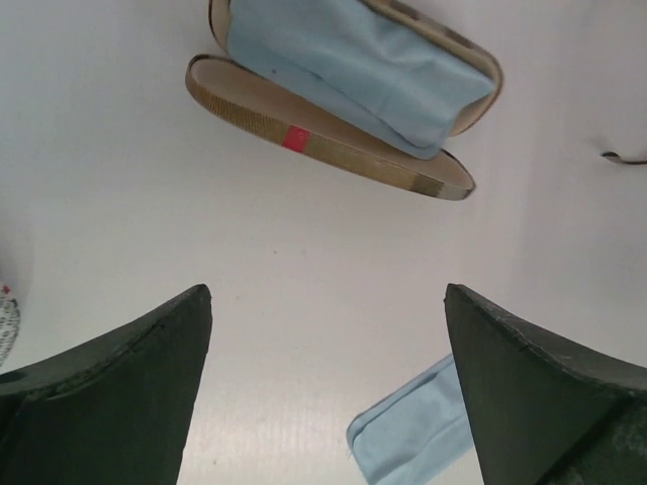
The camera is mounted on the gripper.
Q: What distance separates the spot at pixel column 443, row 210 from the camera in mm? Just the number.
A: 283
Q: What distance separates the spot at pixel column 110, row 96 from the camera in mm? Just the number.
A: 217
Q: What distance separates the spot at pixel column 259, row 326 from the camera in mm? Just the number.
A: 249
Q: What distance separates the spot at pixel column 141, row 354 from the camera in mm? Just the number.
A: 96
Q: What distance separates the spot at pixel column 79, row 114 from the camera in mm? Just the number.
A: 213
